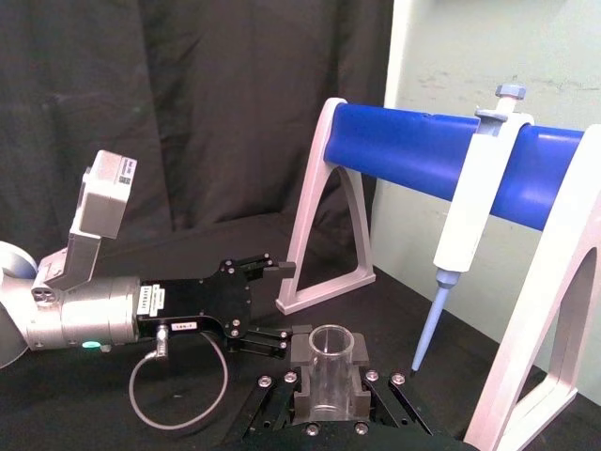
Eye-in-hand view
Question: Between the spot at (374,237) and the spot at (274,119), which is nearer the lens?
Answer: the spot at (274,119)

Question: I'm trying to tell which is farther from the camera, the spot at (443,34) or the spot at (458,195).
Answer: the spot at (443,34)

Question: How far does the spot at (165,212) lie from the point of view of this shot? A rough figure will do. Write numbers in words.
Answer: seventy-three centimetres

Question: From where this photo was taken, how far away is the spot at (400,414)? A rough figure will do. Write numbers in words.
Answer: twelve centimetres

